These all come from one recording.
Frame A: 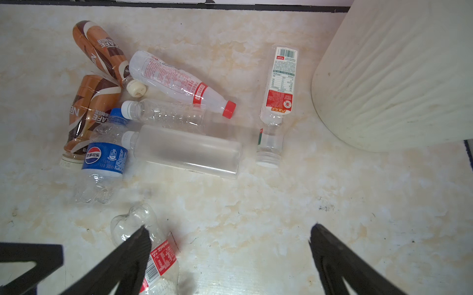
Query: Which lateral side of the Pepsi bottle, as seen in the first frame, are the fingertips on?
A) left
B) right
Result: B
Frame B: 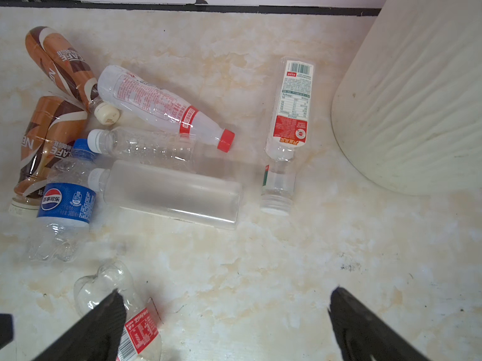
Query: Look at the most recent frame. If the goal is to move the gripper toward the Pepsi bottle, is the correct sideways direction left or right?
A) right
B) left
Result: B
